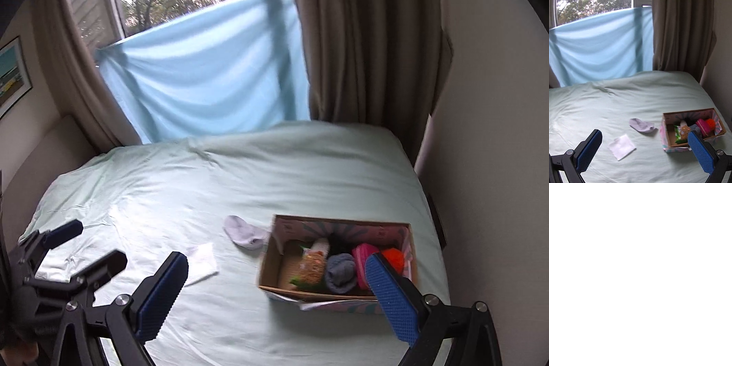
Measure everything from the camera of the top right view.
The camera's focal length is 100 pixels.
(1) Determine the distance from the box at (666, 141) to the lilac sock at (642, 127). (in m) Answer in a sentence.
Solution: Going straight from the box at (666, 141) to the lilac sock at (642, 127) covers 0.172 m.
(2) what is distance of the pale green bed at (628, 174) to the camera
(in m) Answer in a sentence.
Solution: From where the picture was taken, the pale green bed at (628, 174) is about 0.369 m away.
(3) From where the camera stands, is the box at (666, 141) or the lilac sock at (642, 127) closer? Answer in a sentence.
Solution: Between the box at (666, 141) and the lilac sock at (642, 127), the one more in the foreground is the box.
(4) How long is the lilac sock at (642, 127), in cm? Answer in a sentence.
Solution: A ruler laid along the lilac sock at (642, 127) would read about 14.9 cm.
